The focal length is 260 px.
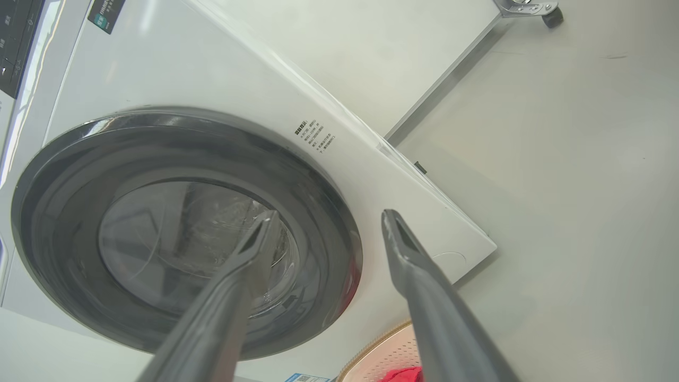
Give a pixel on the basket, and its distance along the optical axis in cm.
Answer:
(387, 350), 50.3 cm

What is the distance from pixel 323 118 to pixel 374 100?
2.091ft

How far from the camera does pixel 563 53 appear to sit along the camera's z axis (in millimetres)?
650

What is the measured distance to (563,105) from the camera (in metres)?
0.58

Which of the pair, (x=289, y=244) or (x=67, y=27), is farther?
(x=289, y=244)

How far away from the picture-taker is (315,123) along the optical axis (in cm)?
34.8

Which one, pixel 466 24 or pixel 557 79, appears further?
pixel 466 24

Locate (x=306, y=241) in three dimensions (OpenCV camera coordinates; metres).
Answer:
(-0.053, 0.050, 0.425)

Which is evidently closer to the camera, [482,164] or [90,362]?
[90,362]

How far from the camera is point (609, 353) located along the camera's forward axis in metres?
0.34

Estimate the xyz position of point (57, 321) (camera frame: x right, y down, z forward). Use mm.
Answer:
(-524, 207, 454)

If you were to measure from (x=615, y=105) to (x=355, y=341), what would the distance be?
2.415ft

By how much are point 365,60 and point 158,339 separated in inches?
35.93

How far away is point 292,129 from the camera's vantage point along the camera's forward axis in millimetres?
346

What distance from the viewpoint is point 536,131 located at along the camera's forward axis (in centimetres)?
61.4

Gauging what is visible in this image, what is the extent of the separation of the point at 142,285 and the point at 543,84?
1.01m

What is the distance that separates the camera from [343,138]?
364mm

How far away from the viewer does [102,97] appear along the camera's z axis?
0.960ft
